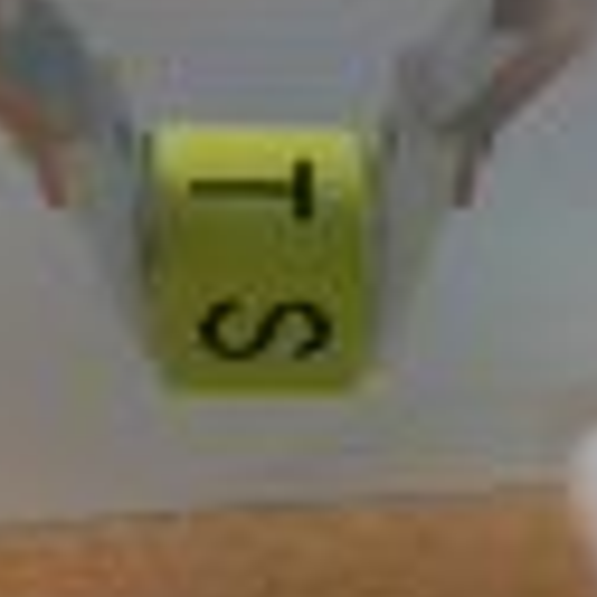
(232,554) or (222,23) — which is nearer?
(222,23)

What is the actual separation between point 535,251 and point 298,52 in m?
0.11

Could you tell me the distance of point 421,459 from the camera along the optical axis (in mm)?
403

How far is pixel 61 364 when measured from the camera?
0.36 meters

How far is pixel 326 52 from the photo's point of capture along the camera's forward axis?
0.959 ft

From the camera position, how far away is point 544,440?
40.2 centimetres

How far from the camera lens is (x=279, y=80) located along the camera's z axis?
298 mm

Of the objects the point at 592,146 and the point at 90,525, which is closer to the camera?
the point at 592,146

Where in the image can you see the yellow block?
(279, 251)

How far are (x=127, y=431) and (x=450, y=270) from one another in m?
0.14

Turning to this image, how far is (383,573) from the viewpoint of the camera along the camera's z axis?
1.251 ft

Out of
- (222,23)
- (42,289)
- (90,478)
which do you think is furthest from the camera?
(90,478)

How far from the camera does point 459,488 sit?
1.341 feet

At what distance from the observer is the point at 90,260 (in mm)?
329

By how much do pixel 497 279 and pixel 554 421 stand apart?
0.263 ft

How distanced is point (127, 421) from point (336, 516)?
92 millimetres

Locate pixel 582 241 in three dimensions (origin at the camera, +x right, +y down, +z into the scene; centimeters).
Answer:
(9.6, -1.9, 33.7)

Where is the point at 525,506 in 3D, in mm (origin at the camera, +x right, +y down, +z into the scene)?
(91, 84, 402)
